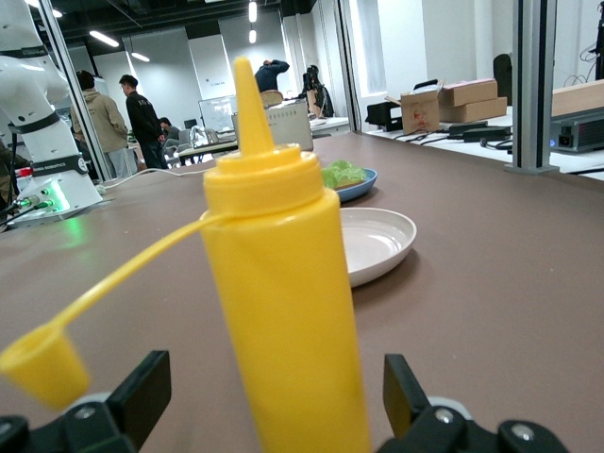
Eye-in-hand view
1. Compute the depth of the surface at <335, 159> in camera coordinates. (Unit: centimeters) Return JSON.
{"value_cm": 107.5}
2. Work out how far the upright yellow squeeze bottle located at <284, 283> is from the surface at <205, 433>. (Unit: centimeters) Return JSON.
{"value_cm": 14.9}
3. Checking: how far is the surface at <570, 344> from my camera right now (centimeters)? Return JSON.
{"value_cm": 22.2}
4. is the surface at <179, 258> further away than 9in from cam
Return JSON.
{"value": true}
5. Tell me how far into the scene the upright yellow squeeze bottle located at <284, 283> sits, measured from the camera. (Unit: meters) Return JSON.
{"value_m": 0.110}
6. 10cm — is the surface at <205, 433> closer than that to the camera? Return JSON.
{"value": false}
